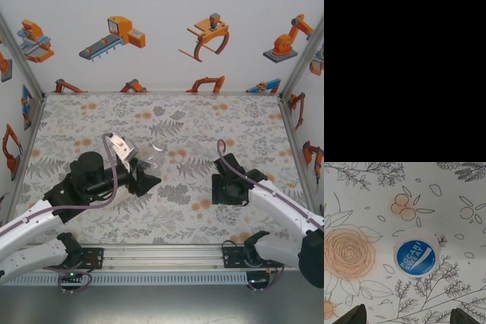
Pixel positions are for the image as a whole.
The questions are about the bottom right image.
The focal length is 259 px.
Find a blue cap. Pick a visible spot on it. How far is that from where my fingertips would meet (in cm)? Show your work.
Where the fingertips would meet: pixel (407, 311), depth ≈ 14.9 cm
Blue cap: pixel (416, 259), depth ≈ 16.3 cm
Forward = object depth − fingertip depth = 16.3 − 14.9 = 1.4 cm
Right of the fingertips ≈ 0.5 cm
Down from the fingertips ≈ -3.1 cm
Distance = √(forward² + right² + down²) = √(1.4² + 0.5² + (-3.1)²) = 3.4 cm
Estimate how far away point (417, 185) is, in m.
0.155
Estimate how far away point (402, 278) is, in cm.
18.9
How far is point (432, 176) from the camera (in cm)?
15.2
